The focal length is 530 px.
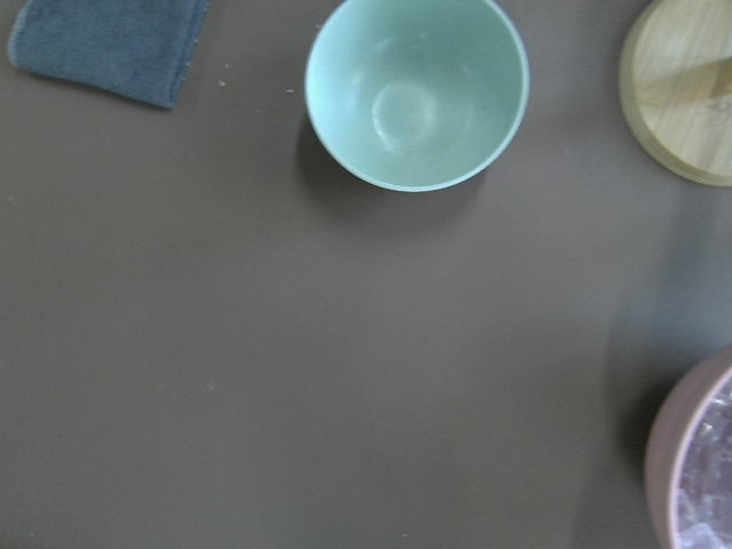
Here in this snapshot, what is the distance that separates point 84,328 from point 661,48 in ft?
1.480

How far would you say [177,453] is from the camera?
0.373 m

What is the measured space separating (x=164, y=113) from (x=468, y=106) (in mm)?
219

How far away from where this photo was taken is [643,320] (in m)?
0.368

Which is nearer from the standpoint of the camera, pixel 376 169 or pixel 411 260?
pixel 376 169

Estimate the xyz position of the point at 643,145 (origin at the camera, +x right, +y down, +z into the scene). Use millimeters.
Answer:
(194, -89, 371)

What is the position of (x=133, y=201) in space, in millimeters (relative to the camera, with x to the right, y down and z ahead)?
(-170, -51, 383)

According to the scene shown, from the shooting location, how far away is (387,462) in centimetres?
36.9

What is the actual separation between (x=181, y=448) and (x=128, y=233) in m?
0.158

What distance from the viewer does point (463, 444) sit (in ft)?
1.208

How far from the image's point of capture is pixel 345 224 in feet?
1.238

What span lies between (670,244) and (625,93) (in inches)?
4.35

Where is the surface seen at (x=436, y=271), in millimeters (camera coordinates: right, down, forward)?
(49, -1, 374)

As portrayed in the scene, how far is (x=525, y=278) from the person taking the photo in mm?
372

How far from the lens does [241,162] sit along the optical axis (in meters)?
0.382

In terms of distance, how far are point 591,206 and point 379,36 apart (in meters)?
0.188

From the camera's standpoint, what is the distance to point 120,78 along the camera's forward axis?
0.375 meters

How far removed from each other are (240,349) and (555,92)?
0.289 meters

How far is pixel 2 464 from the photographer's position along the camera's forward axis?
1.231 feet

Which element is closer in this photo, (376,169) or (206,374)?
(376,169)
